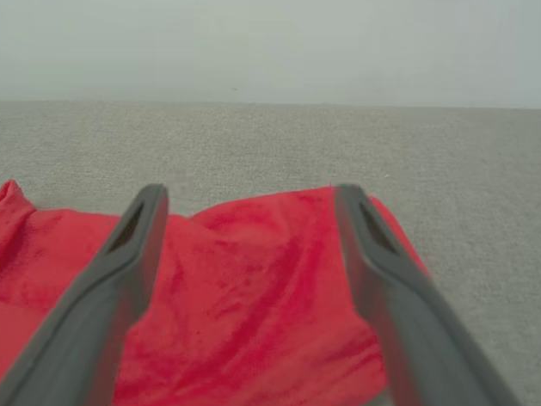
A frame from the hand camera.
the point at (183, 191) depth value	31.4 cm
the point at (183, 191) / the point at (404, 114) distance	23.8 cm
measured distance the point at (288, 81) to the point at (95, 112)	27.0 cm
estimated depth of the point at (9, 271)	22.6 cm
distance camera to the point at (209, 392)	17.1 cm
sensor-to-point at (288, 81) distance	58.2 cm
